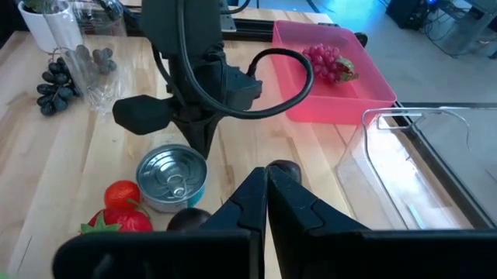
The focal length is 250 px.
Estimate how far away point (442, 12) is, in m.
2.92
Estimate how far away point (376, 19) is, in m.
3.07
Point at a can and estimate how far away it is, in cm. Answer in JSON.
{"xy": [172, 177], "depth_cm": 31.1}
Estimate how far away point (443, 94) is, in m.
2.18
